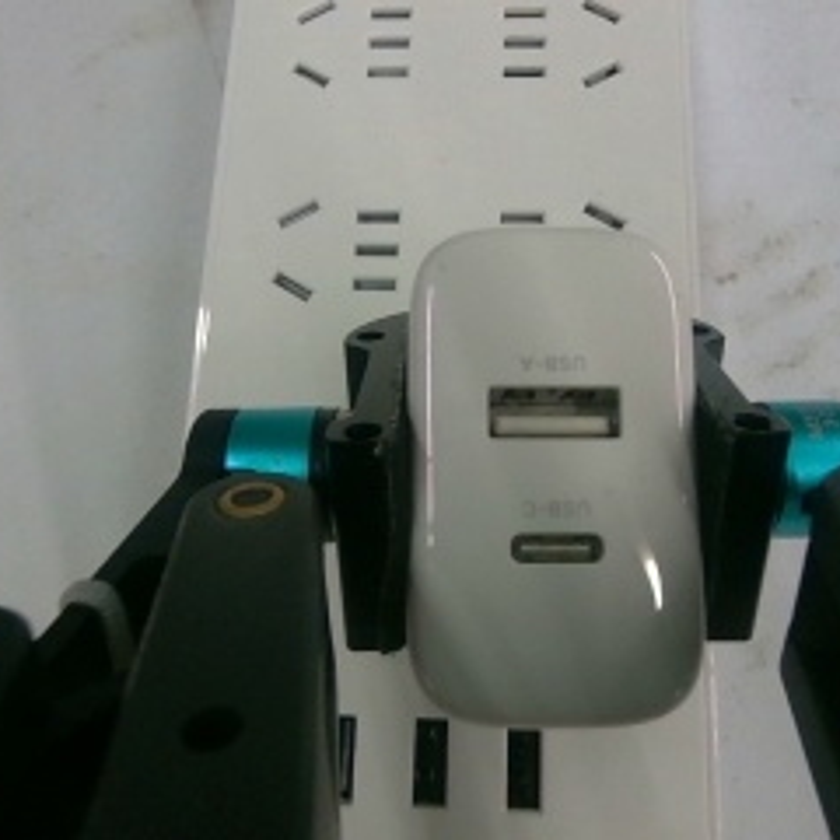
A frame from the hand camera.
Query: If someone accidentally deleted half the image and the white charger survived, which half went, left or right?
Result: left
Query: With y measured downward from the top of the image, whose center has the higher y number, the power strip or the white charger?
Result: the white charger
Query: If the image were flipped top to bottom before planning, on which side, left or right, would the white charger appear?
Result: right
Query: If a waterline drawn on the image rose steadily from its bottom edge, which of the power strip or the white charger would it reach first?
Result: the white charger
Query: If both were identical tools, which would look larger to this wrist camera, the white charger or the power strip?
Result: the white charger
